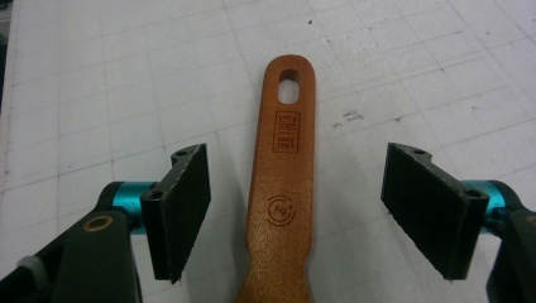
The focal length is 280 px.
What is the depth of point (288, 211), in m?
0.102
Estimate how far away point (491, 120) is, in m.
0.126
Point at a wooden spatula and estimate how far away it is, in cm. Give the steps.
Location: (281, 188)
Endpoints: (252, 178), (312, 179)
Size in the image = √((312 - 252)² + (179 - 178)²) = 60 px
Real size ≈ 2.4 cm
Distance from the camera = focal length × real size / size in the image = 280 × 2.4 / 60 = 11.2 cm
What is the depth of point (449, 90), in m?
0.134
